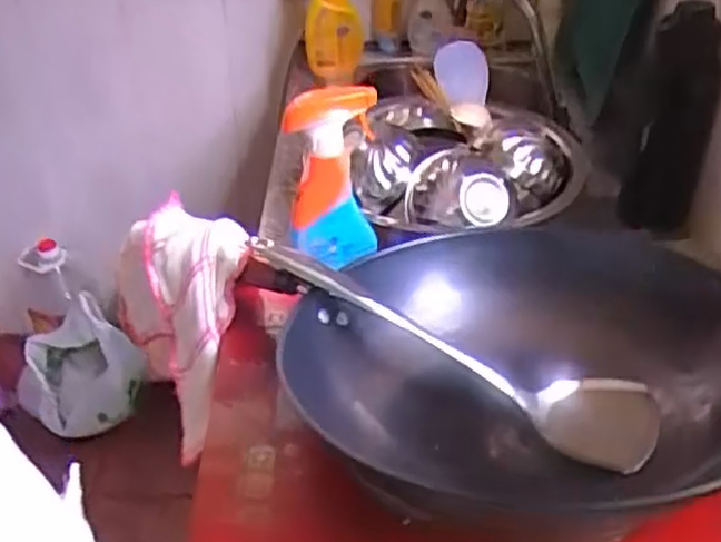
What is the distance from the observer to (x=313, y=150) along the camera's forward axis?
77.9 cm

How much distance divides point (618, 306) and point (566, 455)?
147 millimetres

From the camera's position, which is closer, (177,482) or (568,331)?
(568,331)

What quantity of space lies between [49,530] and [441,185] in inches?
23.19

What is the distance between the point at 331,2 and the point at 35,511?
3.720ft

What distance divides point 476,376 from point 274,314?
0.203m

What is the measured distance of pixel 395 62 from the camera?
57.58 inches

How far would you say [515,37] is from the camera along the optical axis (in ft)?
4.575

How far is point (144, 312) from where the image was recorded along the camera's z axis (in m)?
0.799

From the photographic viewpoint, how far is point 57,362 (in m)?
1.710

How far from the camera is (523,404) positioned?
2.131ft

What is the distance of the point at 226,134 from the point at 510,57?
592mm

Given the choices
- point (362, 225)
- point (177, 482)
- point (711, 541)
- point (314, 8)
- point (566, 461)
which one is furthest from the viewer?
point (177, 482)

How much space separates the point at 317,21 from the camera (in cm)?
143.8

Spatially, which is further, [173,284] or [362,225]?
[362,225]

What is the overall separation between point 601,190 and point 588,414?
1.773 ft

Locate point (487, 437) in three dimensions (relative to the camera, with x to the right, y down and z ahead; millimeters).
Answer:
(101, 133, 639)

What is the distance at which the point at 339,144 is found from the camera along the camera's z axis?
0.795 meters

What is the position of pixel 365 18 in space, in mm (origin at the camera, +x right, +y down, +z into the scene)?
(9, -454, 1448)

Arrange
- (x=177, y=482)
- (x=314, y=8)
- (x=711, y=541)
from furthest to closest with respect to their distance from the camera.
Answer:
1. (x=177, y=482)
2. (x=314, y=8)
3. (x=711, y=541)

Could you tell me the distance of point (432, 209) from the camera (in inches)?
35.47

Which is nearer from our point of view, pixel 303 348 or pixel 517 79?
pixel 303 348

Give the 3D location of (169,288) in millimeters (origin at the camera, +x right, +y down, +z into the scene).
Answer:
(-173, 16, 729)
